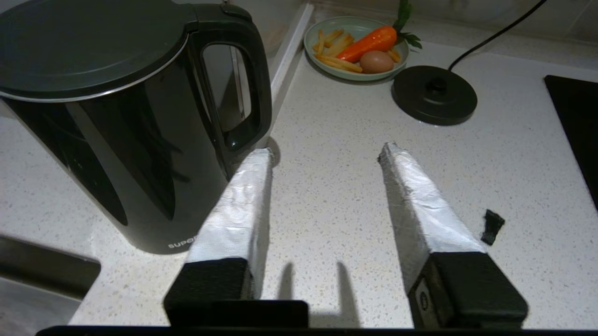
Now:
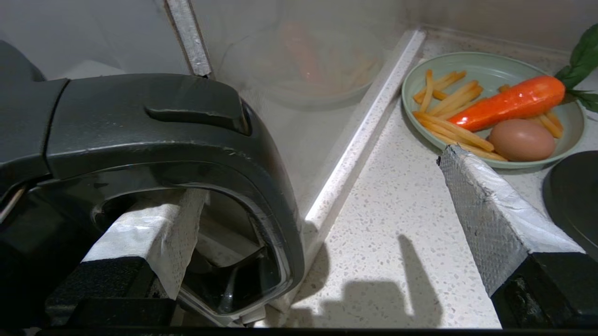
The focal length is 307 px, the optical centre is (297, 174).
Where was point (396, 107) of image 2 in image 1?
[302, 55]
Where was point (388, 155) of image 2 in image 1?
[301, 83]
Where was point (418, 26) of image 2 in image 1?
[308, 1]
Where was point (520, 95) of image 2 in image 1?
[373, 38]
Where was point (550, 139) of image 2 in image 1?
[390, 60]
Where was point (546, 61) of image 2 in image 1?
[388, 19]
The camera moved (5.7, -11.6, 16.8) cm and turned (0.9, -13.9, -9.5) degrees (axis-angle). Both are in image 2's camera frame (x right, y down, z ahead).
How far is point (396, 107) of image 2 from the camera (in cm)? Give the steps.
Same point in image 1: (302, 55)
Lens distortion: small
Corrected for the turn = (302, 55) rotated by (-0.9, 13.9, 9.5) degrees = (398, 64)
Parallax in y = 64 - 107 = -43 px
Pixels from centre = 64 - 174 = -110 px
Depth = (focal length · move down - pixels from centre · move ahead) / parallax = (307 · (-11.6) - (-110) · 16.8) / (-43) = (-3561.2 - (-1848)) / (-43) = -1713.2 / (-43) = 39.8 cm
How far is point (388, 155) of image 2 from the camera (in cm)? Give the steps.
Same point in image 1: (301, 83)
Lens distortion: small
Corrected for the turn = (301, 83) rotated by (-0.9, 13.9, 9.5) degrees = (392, 93)
Parallax in y = 93 - 155 = -62 px
Pixels from centre = 93 - 174 = -81 px
Depth = (focal length · move down - pixels from centre · move ahead) / parallax = (307 · (-11.6) - (-81) · 16.8) / (-62) = (-3561.2 - (-1360.8)) / (-62) = -2200.4 / (-62) = 35.5 cm
